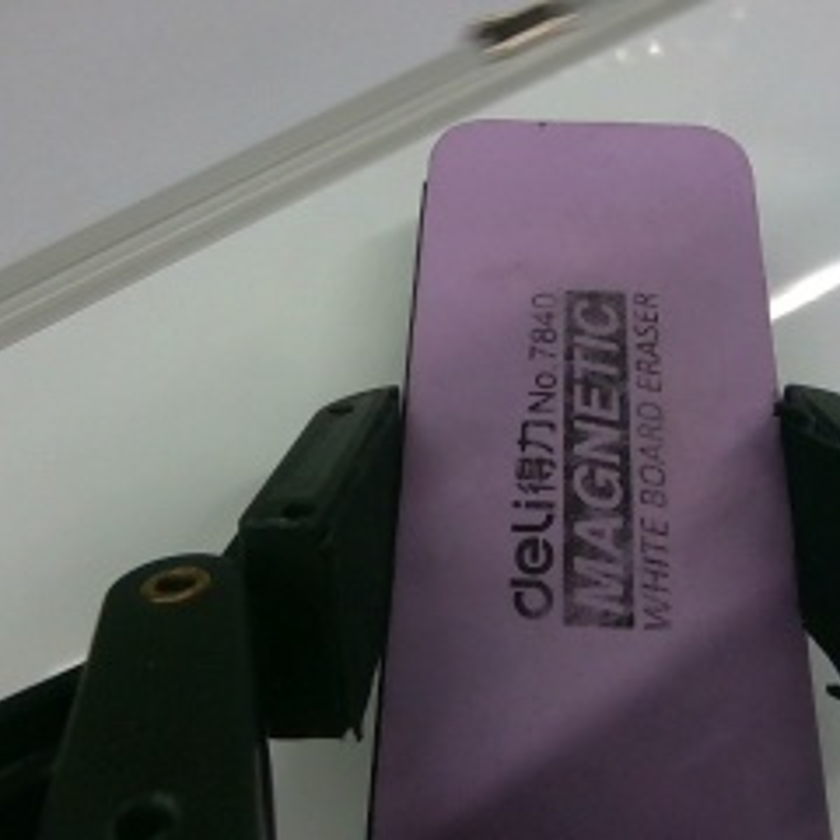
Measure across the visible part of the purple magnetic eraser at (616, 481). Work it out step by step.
Physical size ≈ 4.4 cm
Opposite edges: (404, 481), (782, 481)
Size in pixels = 782 − 404 = 378 px
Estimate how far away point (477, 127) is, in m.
0.11
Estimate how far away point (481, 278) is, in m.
0.10
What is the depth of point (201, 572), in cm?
6.6
